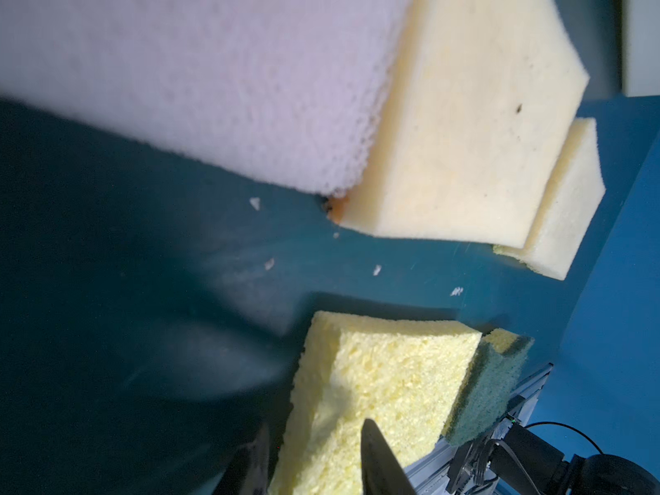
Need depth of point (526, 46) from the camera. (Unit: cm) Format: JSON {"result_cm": 8.8}
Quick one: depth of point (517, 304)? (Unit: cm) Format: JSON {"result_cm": 24.6}
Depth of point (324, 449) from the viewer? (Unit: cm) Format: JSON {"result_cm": 9.2}
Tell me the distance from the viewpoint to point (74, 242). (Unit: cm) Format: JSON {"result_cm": 4.7}
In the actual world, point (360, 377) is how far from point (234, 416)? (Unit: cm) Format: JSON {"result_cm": 4.2}
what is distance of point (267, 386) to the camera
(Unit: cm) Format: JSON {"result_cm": 8.6}
